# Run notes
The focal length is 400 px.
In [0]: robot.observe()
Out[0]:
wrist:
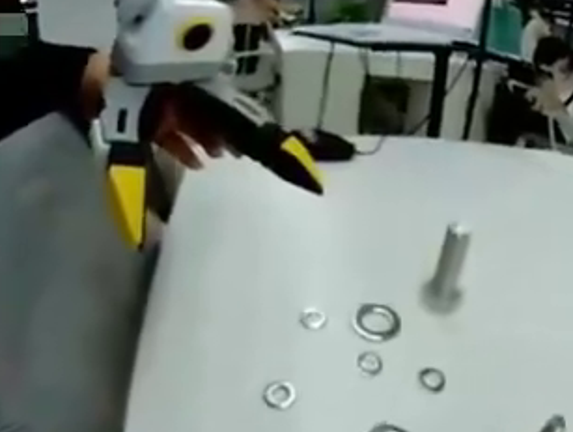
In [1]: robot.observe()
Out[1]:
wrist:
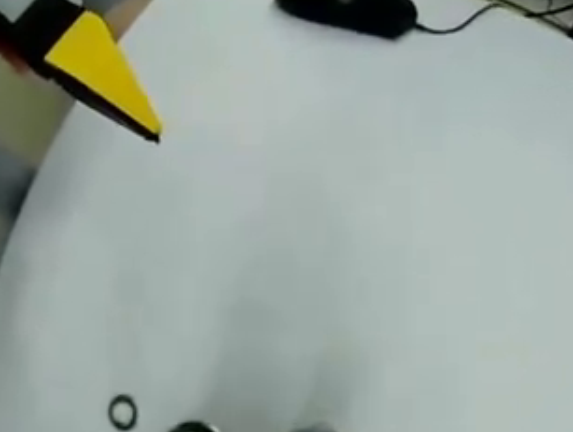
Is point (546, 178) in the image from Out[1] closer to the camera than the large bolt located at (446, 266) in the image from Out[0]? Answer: Yep
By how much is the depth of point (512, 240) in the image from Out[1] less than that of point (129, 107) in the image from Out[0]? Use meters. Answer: 0.044 m
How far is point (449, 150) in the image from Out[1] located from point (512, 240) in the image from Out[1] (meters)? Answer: 0.066 m
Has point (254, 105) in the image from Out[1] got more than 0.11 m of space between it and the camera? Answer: Yep
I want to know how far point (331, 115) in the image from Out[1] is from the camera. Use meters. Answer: 0.242 m
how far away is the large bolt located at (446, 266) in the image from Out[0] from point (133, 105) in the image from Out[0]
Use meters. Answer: 0.243 m
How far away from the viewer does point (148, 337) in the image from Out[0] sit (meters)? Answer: 0.264 m
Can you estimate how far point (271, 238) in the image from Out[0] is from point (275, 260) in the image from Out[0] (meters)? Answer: 0.036 m
